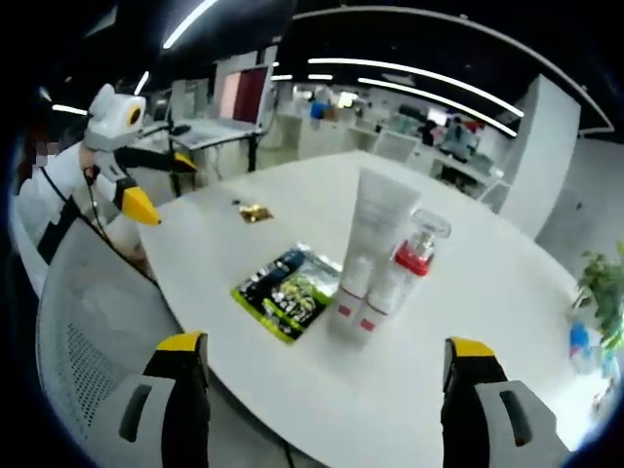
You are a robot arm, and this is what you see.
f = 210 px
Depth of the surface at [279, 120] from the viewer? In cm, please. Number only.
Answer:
326.5
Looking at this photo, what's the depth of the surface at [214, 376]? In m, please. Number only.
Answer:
0.175
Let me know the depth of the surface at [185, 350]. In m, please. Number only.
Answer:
0.073
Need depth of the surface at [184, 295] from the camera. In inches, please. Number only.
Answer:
9.6
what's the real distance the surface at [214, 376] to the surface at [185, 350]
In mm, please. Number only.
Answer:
156
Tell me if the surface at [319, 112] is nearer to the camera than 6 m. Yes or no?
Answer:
yes
